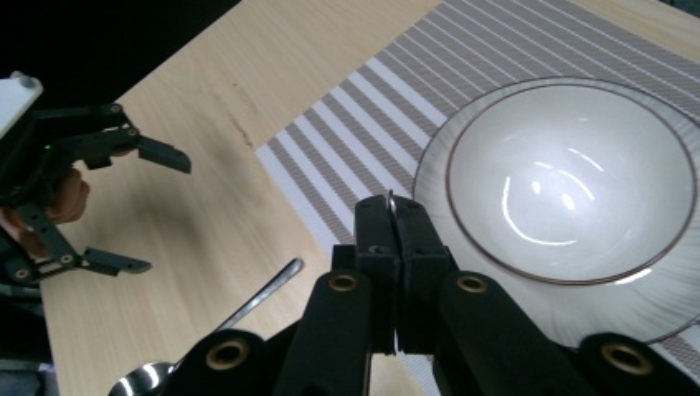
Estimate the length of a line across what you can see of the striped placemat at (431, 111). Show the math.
True size ≈ 32.6 cm
Opposite edges: (269, 171), (636, 36)
Apparent size = sqrt((636 - 269)^2 + (171 - 36)^2) = 391 px
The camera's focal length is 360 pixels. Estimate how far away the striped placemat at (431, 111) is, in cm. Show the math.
Distance = focal length * true size / apparent size = 360 * 32.6 / 391 = 30.0 cm
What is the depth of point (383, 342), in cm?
7.8
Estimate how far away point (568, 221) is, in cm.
23.5
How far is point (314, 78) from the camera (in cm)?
36.7
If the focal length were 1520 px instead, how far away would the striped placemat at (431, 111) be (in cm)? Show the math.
Distance = focal length * true size / apparent size = 1520 * 32.6 / 391 = 126.7 cm
